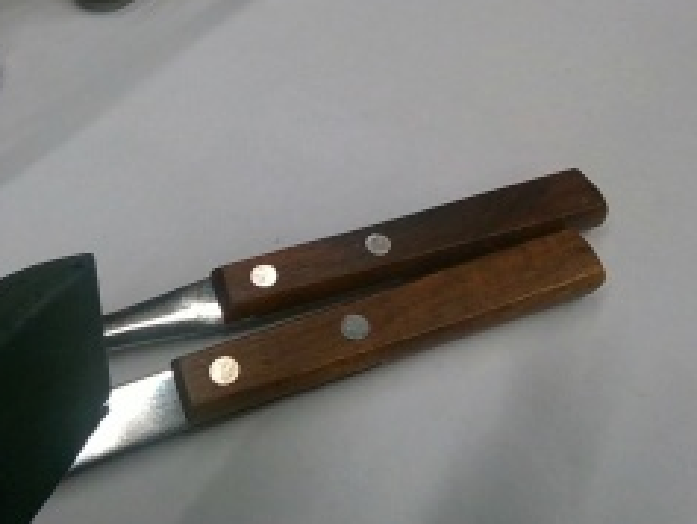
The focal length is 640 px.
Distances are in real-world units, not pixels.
Quick check: how far is the spot at <207, 387> from the spot at <98, 157>? Just about 7.7 cm.
How far back from the lens is the spot at <404, 460>? Approximately 13.1 cm.
Of the spot at <98, 157> and the spot at <548, 30>, which is a longer way from the camera? the spot at <548, 30>
I'd like the distance from the camera to the spot at <310, 451>. Around 13.0 cm.
What's the distance from my viewpoint to the spot at <689, 169>? The depth is 18.5 cm.
Which one is farther, camera-wise: the spot at <57, 48> or the spot at <207, 387>? The spot at <57, 48>, by depth.
